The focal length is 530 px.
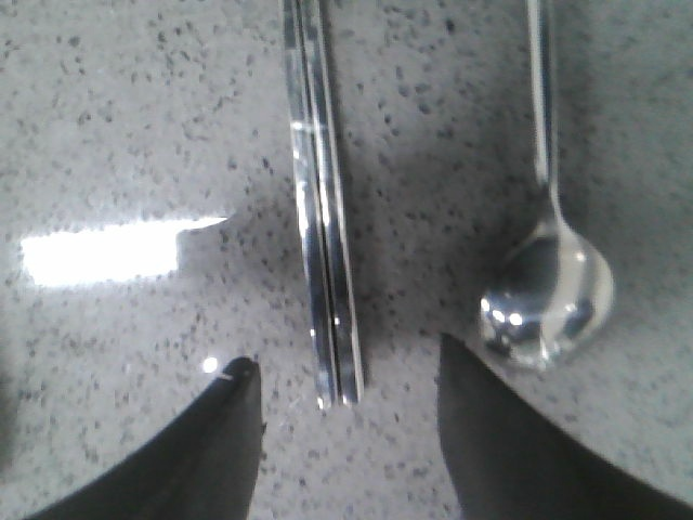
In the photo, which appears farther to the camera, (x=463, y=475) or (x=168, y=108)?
(x=168, y=108)

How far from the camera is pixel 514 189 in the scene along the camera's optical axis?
0.482 ft

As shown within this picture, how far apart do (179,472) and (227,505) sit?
0.019 metres

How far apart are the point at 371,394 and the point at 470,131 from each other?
0.082 meters

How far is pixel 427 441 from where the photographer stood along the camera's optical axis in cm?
16.6

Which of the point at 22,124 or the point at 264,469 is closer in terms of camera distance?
the point at 22,124

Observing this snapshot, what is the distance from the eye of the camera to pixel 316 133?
0.142m

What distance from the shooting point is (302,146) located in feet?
0.468

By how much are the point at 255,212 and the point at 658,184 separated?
0.111 metres

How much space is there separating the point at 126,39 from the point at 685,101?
0.480ft

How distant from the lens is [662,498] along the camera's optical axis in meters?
0.064

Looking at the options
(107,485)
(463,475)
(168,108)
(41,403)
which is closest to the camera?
(107,485)

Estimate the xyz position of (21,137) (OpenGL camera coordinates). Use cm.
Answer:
(-8.4, 2.9, -14.1)

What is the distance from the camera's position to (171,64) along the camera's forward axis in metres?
0.137

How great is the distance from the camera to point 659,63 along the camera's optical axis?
140 millimetres

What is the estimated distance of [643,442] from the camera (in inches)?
6.62

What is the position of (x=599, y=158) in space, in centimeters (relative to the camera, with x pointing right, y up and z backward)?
(6.9, 2.4, -14.6)

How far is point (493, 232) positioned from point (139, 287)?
3.97 inches

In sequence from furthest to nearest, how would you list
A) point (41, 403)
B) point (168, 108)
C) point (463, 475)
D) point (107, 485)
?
1. point (41, 403)
2. point (168, 108)
3. point (463, 475)
4. point (107, 485)

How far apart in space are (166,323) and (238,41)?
80 mm

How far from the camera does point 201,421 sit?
0.281ft

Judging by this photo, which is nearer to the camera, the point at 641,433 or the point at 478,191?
the point at 478,191

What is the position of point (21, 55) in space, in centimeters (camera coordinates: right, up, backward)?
(-8.1, 4.8, -13.6)
